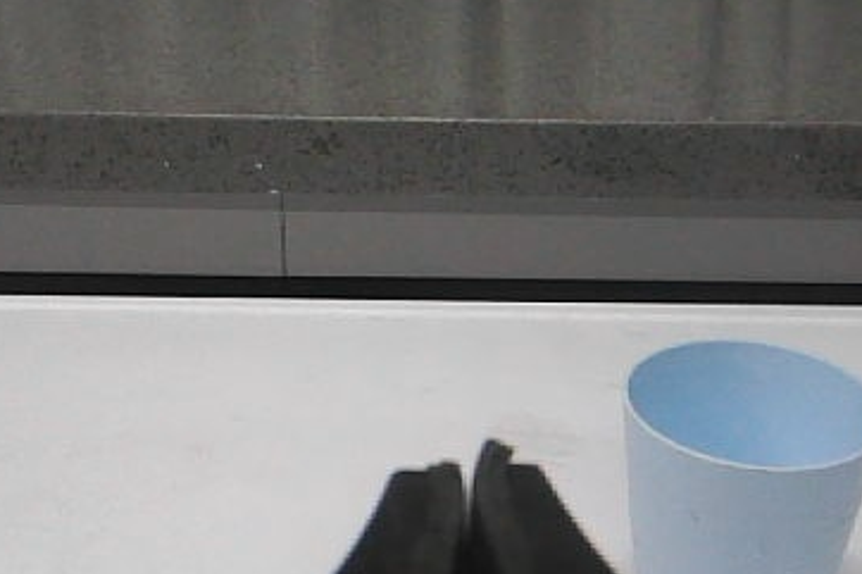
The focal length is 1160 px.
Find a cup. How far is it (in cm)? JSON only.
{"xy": [751, 434], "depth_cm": 39.2}
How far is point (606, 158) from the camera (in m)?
0.563
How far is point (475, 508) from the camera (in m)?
0.113
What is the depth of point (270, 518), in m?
0.430
